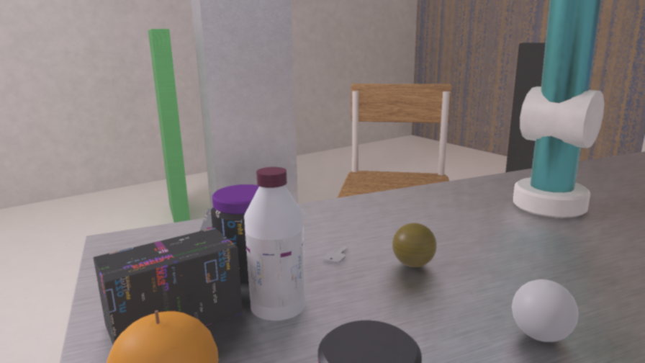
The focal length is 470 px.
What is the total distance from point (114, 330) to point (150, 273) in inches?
2.32

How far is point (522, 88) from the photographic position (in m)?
1.671

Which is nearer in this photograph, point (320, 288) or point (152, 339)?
point (152, 339)

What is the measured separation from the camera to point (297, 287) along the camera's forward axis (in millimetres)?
484

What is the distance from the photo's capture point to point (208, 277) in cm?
46.2

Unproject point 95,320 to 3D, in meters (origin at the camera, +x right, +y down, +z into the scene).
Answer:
(-0.237, 0.145, 0.489)

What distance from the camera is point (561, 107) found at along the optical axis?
0.699 m

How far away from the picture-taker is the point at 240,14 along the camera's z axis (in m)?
2.392

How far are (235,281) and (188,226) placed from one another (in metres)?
0.273

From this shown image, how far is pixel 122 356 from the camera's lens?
1.091ft

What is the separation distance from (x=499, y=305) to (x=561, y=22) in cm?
42.6

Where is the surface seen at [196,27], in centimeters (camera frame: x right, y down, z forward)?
(-67.4, -82.9, 251.0)

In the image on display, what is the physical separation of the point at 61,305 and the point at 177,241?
5.864 feet

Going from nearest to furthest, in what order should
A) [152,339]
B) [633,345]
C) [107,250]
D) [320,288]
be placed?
[152,339], [633,345], [320,288], [107,250]

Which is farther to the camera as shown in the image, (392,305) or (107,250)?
(107,250)

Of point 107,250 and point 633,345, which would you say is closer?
point 633,345

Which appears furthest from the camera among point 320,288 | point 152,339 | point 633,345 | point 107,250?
point 107,250

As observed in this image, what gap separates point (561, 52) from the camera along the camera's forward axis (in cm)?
68.2

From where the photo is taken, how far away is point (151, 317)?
362mm

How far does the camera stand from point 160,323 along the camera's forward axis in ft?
1.151

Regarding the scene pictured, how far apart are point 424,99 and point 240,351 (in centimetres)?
169.7

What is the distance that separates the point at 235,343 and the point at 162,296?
83 mm

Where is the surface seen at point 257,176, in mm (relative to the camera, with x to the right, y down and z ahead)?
(-64, -5, 460)
